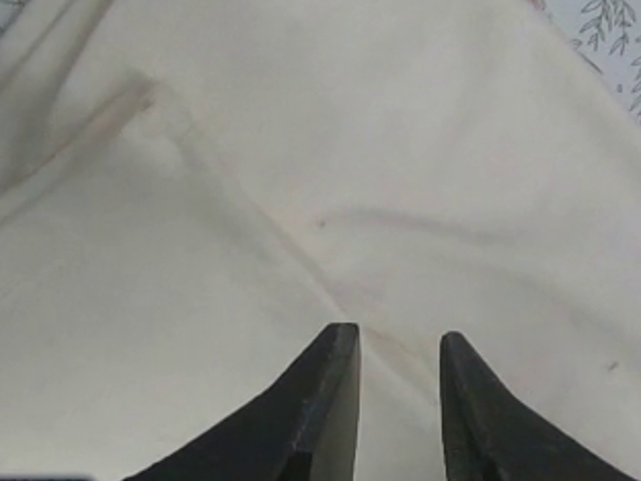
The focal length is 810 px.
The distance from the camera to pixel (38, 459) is 0.232 m.
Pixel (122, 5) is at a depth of 0.208 m.
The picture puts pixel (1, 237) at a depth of 0.213 m.
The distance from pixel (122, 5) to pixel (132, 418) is 0.115 m.
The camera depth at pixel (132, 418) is 0.239 m.
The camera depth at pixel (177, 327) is 0.237 m.
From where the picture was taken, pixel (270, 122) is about 0.231 m away.
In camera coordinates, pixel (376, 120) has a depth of 0.243 m.
